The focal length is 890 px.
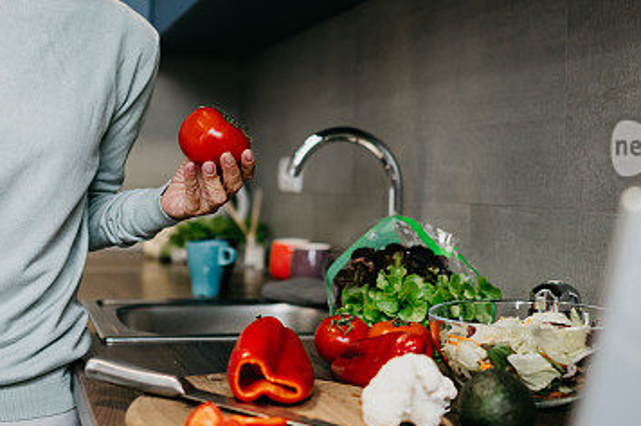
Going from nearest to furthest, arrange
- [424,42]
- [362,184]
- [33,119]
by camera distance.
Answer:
1. [33,119]
2. [424,42]
3. [362,184]

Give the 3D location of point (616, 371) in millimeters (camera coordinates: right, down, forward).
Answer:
(130, 69, 404)

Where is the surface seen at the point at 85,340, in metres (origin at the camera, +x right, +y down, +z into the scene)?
(-0.33, 0.18, 1.25)

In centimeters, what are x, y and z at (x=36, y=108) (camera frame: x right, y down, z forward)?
(-38, -14, 118)

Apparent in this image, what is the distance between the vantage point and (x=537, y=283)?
1.34 metres

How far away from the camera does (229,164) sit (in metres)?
1.20

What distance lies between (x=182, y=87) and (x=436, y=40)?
1546mm

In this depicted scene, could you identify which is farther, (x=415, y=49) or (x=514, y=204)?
(x=415, y=49)

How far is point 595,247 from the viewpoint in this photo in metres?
1.22

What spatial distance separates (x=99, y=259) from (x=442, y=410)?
2154mm

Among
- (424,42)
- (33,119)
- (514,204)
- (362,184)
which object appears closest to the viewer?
(33,119)

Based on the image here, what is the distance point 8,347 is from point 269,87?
173 cm

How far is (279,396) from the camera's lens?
95 centimetres

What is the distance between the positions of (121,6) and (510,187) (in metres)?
0.67

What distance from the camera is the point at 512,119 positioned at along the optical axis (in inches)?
55.5

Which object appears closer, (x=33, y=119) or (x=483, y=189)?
(x=33, y=119)

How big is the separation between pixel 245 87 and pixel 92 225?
1.77 m

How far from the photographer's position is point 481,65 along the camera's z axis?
1.50m

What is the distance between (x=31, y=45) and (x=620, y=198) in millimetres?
806

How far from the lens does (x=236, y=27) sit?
244 centimetres

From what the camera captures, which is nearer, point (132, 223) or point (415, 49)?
point (132, 223)

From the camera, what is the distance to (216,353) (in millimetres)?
1322

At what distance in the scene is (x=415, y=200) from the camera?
1.77 meters
